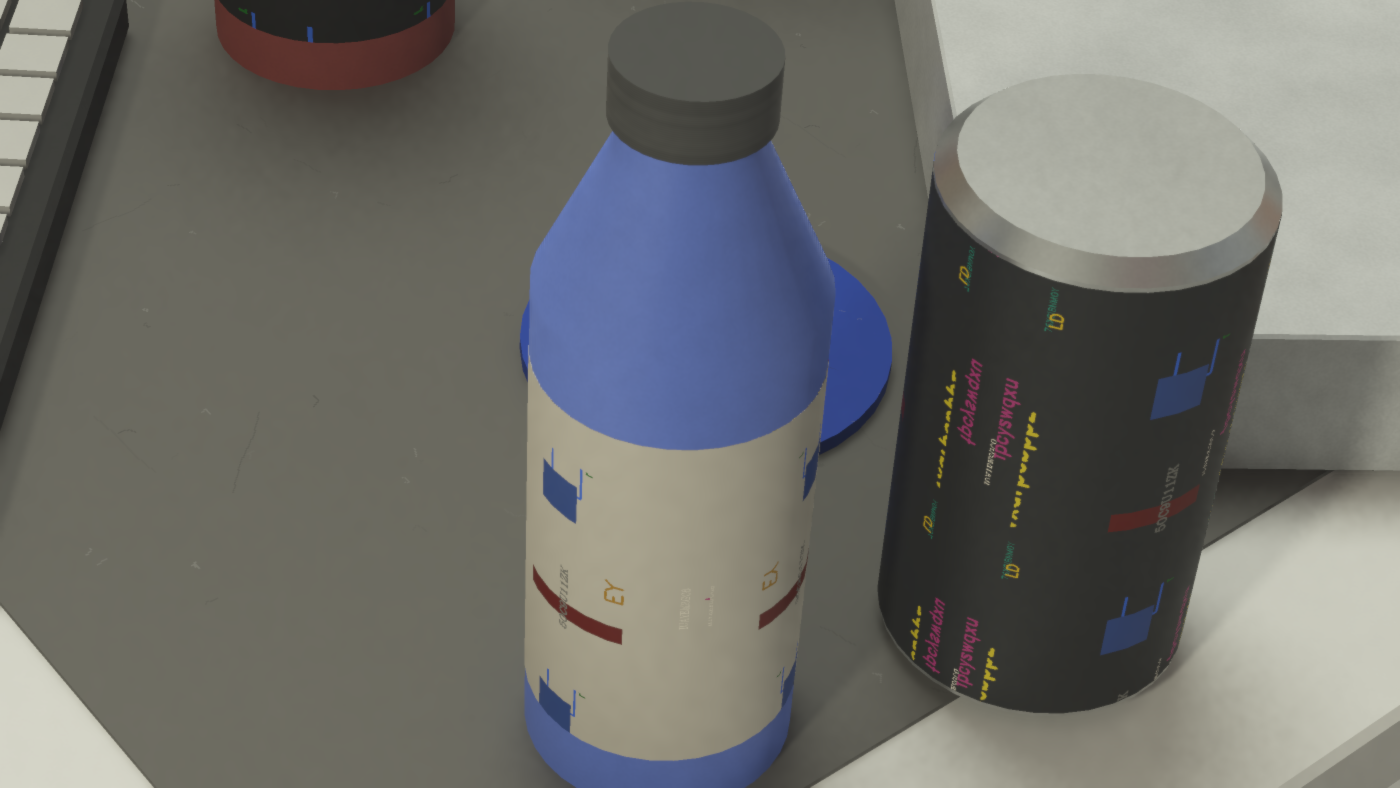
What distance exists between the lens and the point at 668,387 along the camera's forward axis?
1.560ft

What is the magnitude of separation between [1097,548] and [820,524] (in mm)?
93

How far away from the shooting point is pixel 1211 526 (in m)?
0.620

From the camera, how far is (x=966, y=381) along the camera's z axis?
52.3 centimetres

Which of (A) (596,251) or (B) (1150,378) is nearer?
(A) (596,251)

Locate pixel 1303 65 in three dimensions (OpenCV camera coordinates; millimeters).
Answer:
(152, -83, 690)

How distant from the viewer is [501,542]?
605 mm

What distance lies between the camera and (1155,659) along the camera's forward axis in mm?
571

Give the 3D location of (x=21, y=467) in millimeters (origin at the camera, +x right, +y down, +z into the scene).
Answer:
(-152, 16, 615)

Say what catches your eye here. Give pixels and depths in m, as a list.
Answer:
- can [1070, 387]: 0.510 m

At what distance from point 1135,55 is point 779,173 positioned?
0.780ft

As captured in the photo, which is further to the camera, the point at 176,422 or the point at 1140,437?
the point at 176,422

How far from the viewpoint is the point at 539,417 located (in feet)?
1.644

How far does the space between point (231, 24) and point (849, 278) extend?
0.185 metres

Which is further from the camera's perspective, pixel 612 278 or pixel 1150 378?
pixel 1150 378

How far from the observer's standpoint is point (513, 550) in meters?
0.603

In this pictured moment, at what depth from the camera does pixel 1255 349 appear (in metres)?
0.610

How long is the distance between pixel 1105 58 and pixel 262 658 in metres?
0.264
